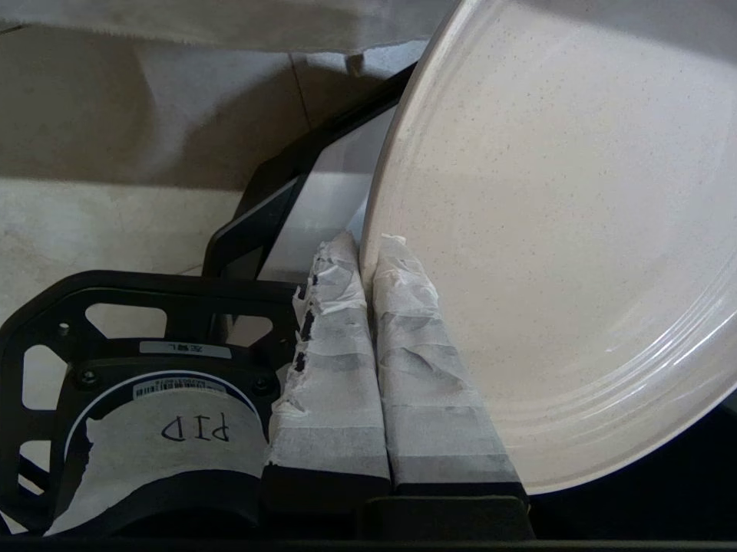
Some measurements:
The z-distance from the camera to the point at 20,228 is 58.2 cm.
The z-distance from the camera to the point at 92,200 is 59.9 cm.
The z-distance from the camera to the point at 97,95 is 55.6 cm.
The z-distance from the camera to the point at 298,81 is 63.2 cm.
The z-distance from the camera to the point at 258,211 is 46.3 cm.
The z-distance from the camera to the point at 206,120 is 61.1 cm.
